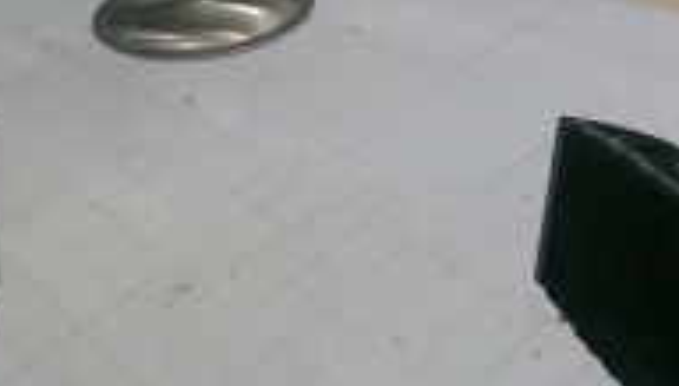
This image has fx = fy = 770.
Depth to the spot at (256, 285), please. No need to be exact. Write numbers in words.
Thirty centimetres.
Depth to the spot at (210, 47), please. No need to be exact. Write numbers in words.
Forty-five centimetres.
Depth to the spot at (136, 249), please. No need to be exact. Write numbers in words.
Thirty-one centimetres.
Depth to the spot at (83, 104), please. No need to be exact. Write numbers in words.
Forty-one centimetres.
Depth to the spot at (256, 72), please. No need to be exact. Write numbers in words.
Forty-three centimetres.
